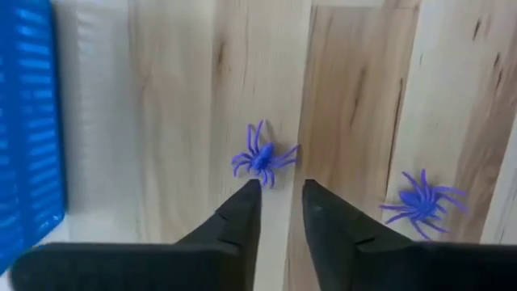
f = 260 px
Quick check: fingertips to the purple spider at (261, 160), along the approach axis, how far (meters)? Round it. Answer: It's 0.02 m.
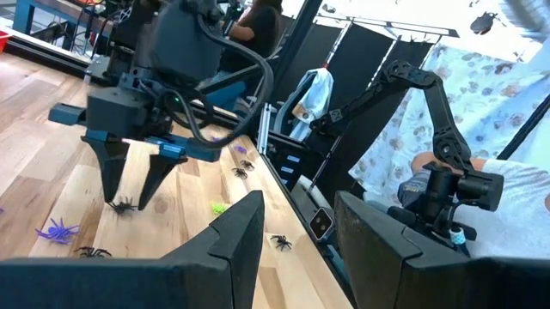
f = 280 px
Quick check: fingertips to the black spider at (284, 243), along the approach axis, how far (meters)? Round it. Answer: It's 0.26 m.
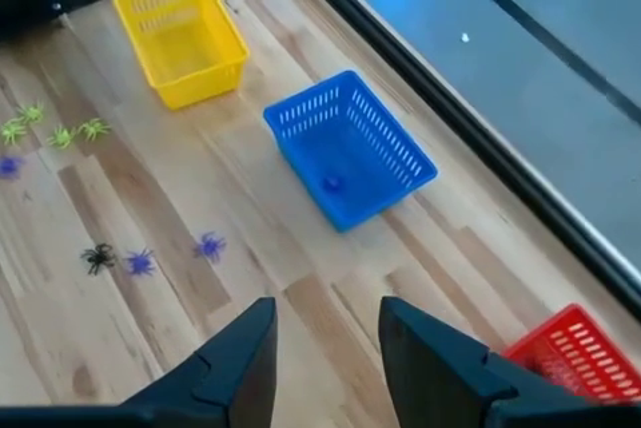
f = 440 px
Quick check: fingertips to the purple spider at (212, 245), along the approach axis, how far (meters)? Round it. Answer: It's 0.32 m.
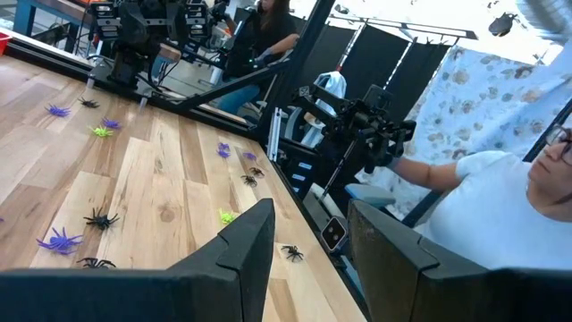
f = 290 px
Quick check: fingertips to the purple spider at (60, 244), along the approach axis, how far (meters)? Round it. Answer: It's 0.13 m.
